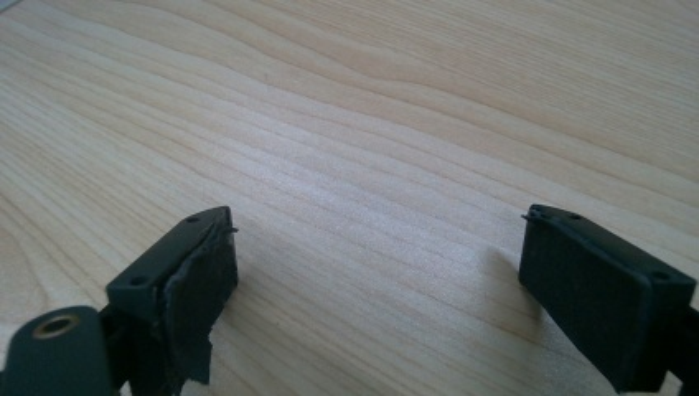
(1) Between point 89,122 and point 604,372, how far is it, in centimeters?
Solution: 17.1
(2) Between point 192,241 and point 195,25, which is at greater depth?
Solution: point 195,25
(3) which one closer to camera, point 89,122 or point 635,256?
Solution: point 635,256
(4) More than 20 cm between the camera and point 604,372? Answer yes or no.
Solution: no
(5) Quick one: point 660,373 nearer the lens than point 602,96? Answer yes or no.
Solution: yes
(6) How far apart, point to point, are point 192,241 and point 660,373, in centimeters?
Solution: 8.7
